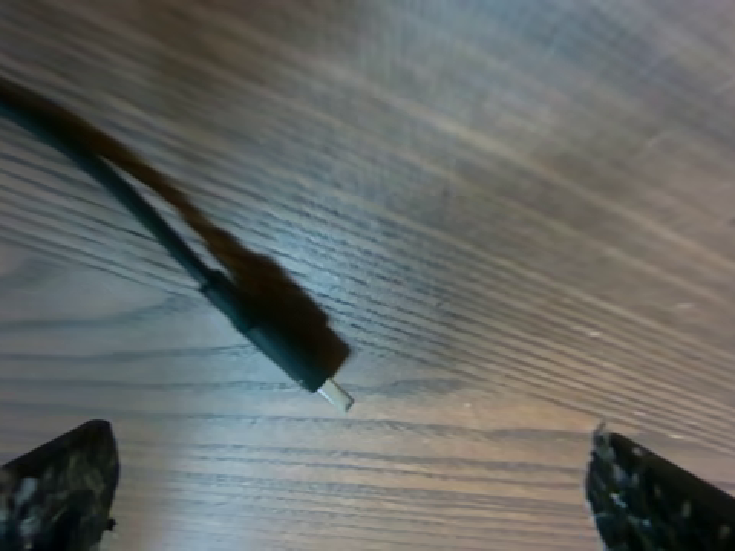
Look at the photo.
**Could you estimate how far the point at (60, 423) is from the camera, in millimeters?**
approx. 140 mm

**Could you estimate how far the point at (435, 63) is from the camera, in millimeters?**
approx. 95 mm

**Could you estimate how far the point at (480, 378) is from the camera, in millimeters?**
approx. 143 mm

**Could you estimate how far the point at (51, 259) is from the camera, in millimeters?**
approx. 111 mm

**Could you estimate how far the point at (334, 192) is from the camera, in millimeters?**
approx. 108 mm

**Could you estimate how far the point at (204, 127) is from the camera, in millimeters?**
approx. 98 mm

